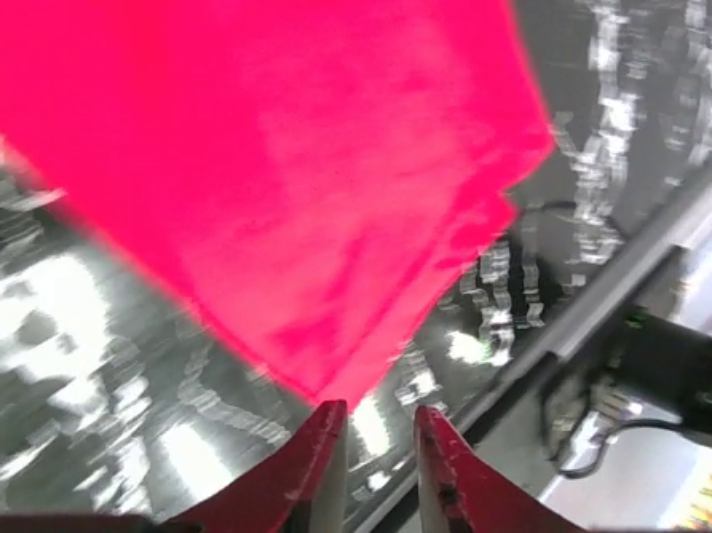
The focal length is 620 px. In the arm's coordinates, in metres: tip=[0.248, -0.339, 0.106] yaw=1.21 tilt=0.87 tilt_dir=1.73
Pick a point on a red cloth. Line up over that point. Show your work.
Red cloth: pixel (296, 128)
Spot straight below the gripper: (186, 302)
Offset right in the image: about 0.046 m
Offset up in the image: about 0.051 m
Image right, in the arm's axes = (cos(yaw), sin(yaw)) = (cos(1.21), sin(1.21)) = (0.353, 0.936)
Image up, in the arm's axes = (-sin(yaw), cos(yaw)) = (-0.936, 0.353)
Move = offset right * image right + offset up * image up = 0.046 * (0.353, 0.936) + 0.051 * (-0.936, 0.353) = (-0.031, 0.061) m
New position = tip + move = (0.248, -0.339) + (-0.031, 0.061) = (0.217, -0.278) m
Length of the move = sqrt((-0.031)^2 + 0.061^2) = 0.068 m
Lined up before moving (within 0.02 m)? 0.068 >= 0.02, so no
